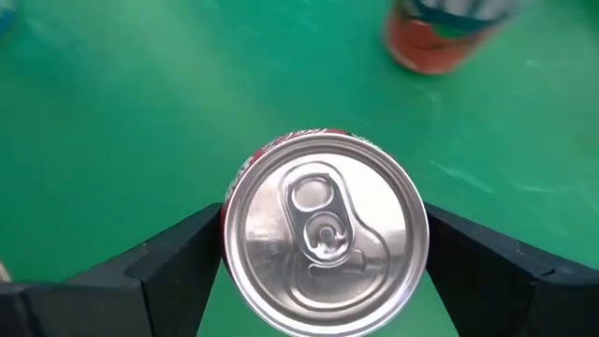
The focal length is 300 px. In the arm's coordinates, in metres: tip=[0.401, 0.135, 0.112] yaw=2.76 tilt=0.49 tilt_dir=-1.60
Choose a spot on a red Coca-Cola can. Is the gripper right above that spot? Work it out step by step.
Red Coca-Cola can: pixel (326, 232)
Going straight down, the gripper lands at: (327, 220)
Gap right in the image ≈ 0.002 m
Gap up in the image ≈ -0.001 m
Image right, in the arm's axes = (cos(yaw), sin(yaw)) = (cos(2.76), sin(2.76)) = (-0.928, 0.372)
Image up, in the arm's axes = (-sin(yaw), cos(yaw)) = (-0.372, -0.928)
Move = gap right × image right + gap up × image up = 0.002 × (-0.928, 0.372) + (-0.001) × (-0.372, -0.928) = (-0.001, 0.002) m
Goal = tip + move = (0.401, 0.135) + (-0.001, 0.002) = (0.400, 0.137) m
Length of the move = √((-0.001)² + 0.002²) = 0.002 m
Lined up (within 0.02 m)? 0.002 < 0.02, so yes
